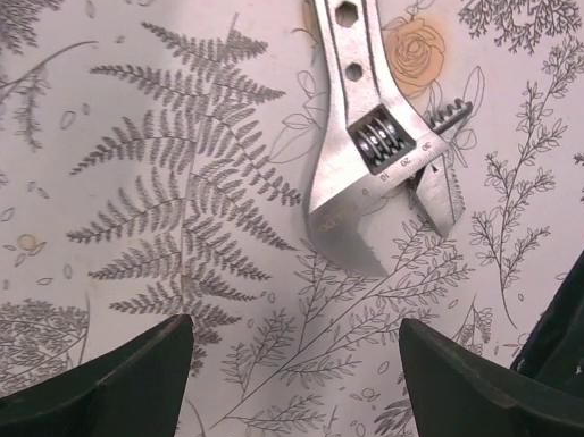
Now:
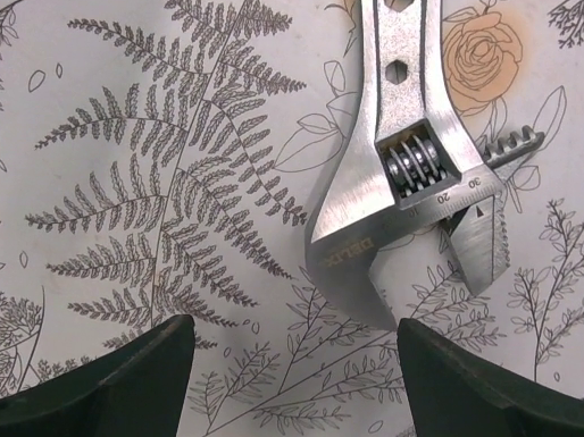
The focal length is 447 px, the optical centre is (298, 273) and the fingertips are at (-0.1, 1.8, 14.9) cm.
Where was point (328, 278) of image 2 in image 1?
[326, 241]
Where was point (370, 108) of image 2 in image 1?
[339, 101]
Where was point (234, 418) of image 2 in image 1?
[264, 382]
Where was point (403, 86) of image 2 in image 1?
[361, 82]
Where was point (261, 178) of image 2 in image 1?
[260, 171]
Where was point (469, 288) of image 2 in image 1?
[438, 233]
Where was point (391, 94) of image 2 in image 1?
[352, 89]
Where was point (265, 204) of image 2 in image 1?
[266, 192]
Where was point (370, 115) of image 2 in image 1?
[339, 107]
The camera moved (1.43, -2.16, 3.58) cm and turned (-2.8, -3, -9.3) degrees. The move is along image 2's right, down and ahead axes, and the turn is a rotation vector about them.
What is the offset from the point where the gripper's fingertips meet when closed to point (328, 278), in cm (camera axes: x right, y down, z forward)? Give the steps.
In image 1: (326, 241)
Lens distortion: small
Without the rotation = (326, 241) rotated by (2.8, 3, 9.3) degrees = (356, 226)
Parallax in y = 226 - 278 = -52 px
Pixels from centre = 226 - 273 = -47 px
Depth = (focal length · move down - pixels from centre · move ahead) / parallax = (447 · (-2.16) - (-47) · 3.58) / (-52) = (-965.52 - (-168.26)) / (-52) = -797.26 / (-52) = 15.3 cm
Right of the camera = (x - centre x) · depth / focal length = (328 - 298) · 15.3 / 447 = 1.0 cm
Down from the camera = (y - centre y) · depth / focal length = (278 - 273) · 15.3 / 447 = 0.2 cm
Offset = (right, down, depth) - fingertips = (1.0, 0.2, 15.3) - (-0.1, 1.8, 14.9) = (1.1, -1.6, 0.4) cm
Is that point where the fingertips would close? maybe
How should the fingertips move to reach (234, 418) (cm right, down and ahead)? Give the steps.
In image 1: (264, 382)
Lens distortion: small
Without the rotation = (264, 382) rotated by (2.8, 3, 9.3) degrees = (272, 354)
Parallax in y = 354 - 418 = -64 px
Pixels from centre = 354 - 273 = 81 px
Depth = (focal length · move down - pixels from centre · move ahead) / parallax = (447 · (-2.16) - 81 · 3.58) / (-64) = (-965.52 - 289.98) / (-64) = -1255.5 / (-64) = 19.6 cm
Right of the camera = (x - centre x) · depth / focal length = (234 - 298) · 19.6 / 447 = -2.8 cm
Down from the camera = (y - centre y) · depth / focal length = (418 - 273) · 19.6 / 447 = 6.4 cm
Offset = (right, down, depth) - fingertips = (-2.8, 6.4, 19.6) - (-0.1, 1.8, 14.9) = (-2.7, 4.6, 4.7) cm
Is that point where the fingertips would close? no
